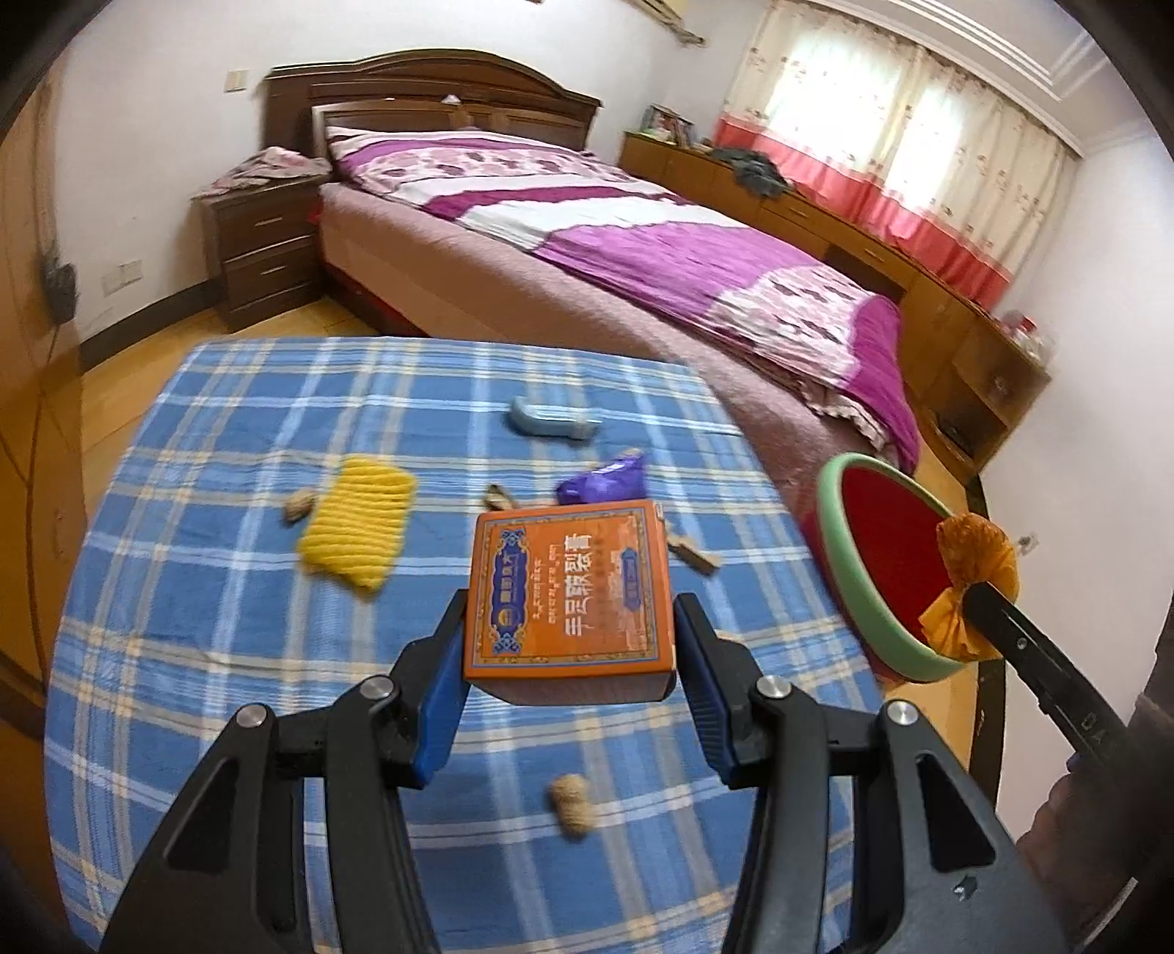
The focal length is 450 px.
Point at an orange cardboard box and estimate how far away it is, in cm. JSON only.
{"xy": [569, 621], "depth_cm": 9.8}
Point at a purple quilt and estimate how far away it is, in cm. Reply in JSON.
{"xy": [756, 316], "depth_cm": 76.7}
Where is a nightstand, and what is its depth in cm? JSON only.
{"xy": [258, 233], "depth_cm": 106.0}
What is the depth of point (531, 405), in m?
0.378
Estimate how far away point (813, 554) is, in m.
0.338
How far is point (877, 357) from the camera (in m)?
0.881
